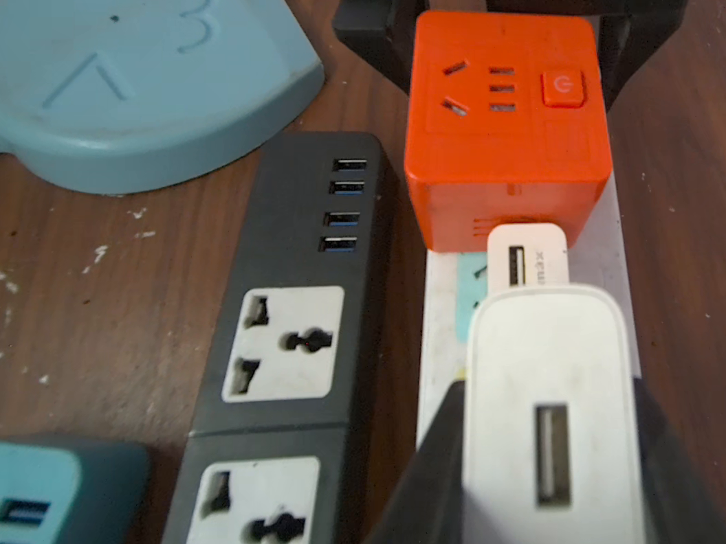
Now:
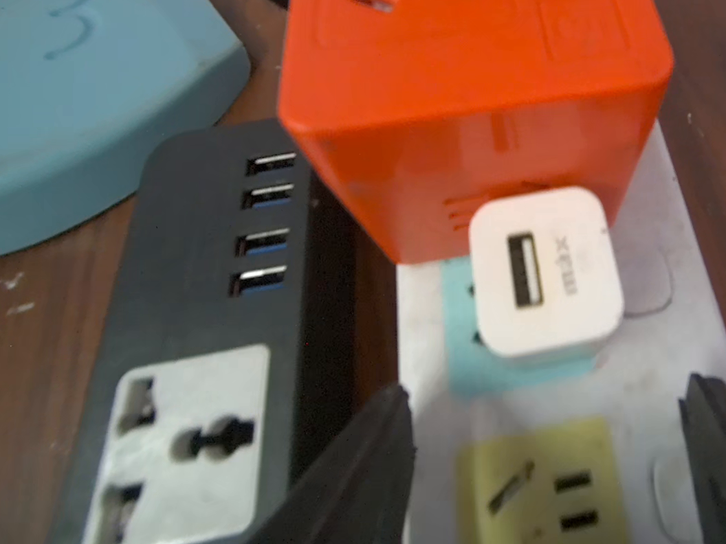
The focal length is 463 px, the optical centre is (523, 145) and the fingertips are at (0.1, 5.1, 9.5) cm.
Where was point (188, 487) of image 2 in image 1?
[289, 366]
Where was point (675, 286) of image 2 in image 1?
[608, 292]
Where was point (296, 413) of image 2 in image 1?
[359, 333]
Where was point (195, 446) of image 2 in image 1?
[293, 343]
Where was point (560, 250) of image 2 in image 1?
[538, 258]
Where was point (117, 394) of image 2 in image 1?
[243, 303]
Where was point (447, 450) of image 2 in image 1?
[450, 373]
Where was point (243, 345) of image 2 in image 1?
[327, 285]
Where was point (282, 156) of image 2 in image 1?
[357, 160]
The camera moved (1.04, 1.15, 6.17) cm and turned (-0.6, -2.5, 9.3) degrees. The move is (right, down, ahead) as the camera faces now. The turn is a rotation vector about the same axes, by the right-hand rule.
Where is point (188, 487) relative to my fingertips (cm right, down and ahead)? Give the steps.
In image 1: (289, 366)
Lens distortion: small
Without the rotation = (289, 366) rotated by (0.6, 2.5, -9.3) degrees = (352, 388)
Parallax in x = 352 − 188 = 164 px
Pixels from centre = 352 − 523 = -171 px
Depth = (focal length × move right − pixels from centre × move ahead) ÷ parallax = (463 × 1.04 − (-171) × 6.17) ÷ 164 = (481.52 − (-1055.07)) ÷ 164 = 1536.59 ÷ 164 = 9.4 cm
Right of the camera ≈ -6.9 cm
Down from the camera ≈ 6.5 cm
Offset = (right, down, depth) − fingertips = (-6.9, 6.5, 9.4) − (0.1, 5.1, 9.5) = (-7.0, 1.4, -0.1) cm
Would the fingertips close on that exact spot? no
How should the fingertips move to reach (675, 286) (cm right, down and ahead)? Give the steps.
In image 1: (608, 292)
Lens distortion: small, but non-square pixels can throw off triangulation
Depth by eye ≈ 11.1 cm
Right of the camera ≈ 3.6 cm
Down from the camera ≈ 3.1 cm
Offset = (right, down, depth) − fingertips = (3.6, 3.1, 11.1) − (0.1, 5.1, 9.5) = (3.5, -2.0, 1.6) cm
Would the fingertips close on that exact spot? no
